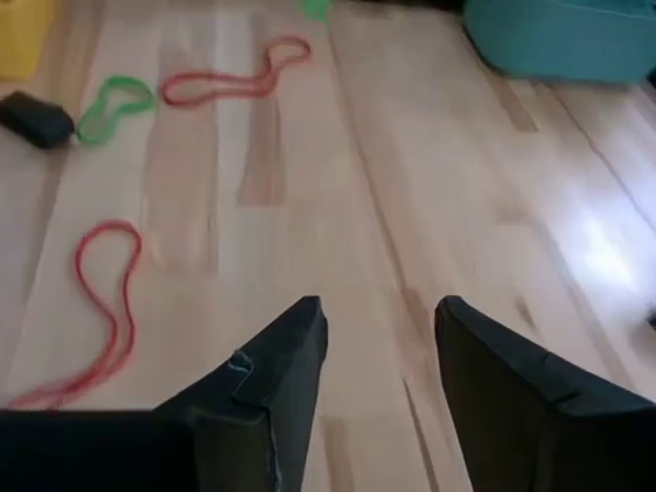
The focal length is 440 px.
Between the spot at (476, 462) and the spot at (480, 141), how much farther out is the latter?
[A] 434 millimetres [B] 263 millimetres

[B] 263 millimetres

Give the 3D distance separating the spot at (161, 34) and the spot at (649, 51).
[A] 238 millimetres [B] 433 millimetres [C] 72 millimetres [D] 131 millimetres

[B] 433 millimetres

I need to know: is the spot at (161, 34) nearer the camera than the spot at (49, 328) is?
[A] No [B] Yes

[A] No

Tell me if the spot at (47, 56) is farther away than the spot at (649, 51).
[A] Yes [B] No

[B] No

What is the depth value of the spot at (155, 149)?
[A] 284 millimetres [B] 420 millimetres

[A] 284 millimetres

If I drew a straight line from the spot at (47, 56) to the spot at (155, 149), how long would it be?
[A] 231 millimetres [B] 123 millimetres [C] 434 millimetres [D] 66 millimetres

[B] 123 millimetres

